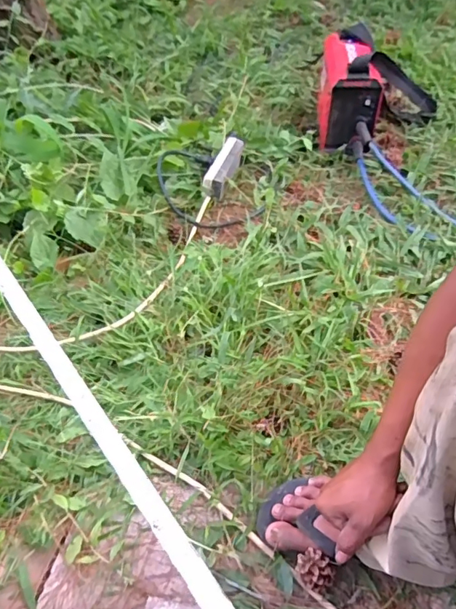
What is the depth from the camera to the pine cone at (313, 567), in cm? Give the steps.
Opposite edges: (297, 557), (332, 582)
Real size across the line of sight ≈ 5.3 cm
Apparent size = √((332 − 297)² + (582 − 557)²) = 43 px
Focal length ≈ 490 px
Distance = focal length × real size / apparent size = 490 × 5.3 / 43 = 60.4 cm
